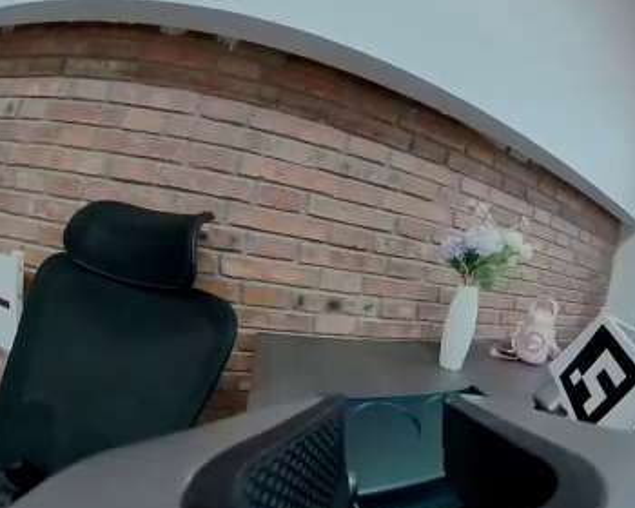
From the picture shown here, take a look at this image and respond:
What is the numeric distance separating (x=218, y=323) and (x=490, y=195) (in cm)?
82.5

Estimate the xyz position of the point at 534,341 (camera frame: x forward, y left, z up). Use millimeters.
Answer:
(591, -600, -253)

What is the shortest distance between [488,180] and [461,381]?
0.622 m

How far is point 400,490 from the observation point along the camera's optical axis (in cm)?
18.3

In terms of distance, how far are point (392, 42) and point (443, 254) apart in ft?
1.643

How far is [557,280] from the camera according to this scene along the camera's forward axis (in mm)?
840

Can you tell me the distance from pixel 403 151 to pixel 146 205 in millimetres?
644

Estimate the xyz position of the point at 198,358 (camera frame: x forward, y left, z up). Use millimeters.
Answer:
(398, 182, -151)

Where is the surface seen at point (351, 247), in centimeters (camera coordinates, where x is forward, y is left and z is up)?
(69.3, -8.3, 1.7)

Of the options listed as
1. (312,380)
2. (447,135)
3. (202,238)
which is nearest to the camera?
(312,380)

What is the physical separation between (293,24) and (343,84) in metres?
0.204

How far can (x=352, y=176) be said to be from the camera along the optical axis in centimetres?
67.7

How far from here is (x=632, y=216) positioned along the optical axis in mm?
744

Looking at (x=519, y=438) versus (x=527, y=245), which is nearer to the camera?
(x=519, y=438)

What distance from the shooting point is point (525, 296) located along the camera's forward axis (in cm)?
81.2

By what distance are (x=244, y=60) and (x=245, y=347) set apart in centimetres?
69.3

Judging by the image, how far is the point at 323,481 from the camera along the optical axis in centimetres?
7.7

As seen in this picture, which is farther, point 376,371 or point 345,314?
point 345,314

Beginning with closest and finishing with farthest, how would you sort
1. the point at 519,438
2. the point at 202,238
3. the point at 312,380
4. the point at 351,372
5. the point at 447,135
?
the point at 519,438 → the point at 312,380 → the point at 351,372 → the point at 202,238 → the point at 447,135

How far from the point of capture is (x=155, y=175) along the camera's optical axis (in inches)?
23.96

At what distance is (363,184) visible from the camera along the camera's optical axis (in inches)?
26.89

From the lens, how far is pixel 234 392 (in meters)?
0.680

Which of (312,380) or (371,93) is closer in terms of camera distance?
(312,380)
